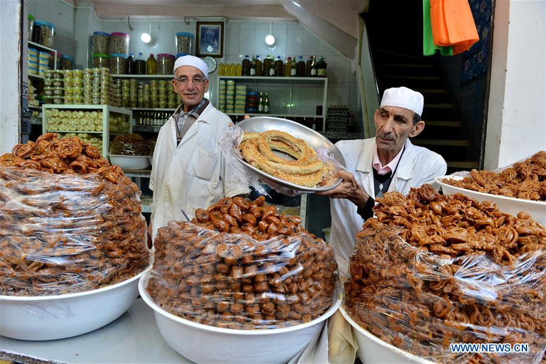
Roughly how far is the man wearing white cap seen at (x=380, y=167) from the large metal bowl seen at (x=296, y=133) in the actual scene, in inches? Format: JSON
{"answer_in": 17.0}
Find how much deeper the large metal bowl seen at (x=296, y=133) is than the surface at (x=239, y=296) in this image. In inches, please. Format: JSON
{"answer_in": 22.7}
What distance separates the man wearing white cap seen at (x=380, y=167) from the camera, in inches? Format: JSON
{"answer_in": 73.5}
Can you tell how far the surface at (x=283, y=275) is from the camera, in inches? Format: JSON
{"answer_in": 40.4}
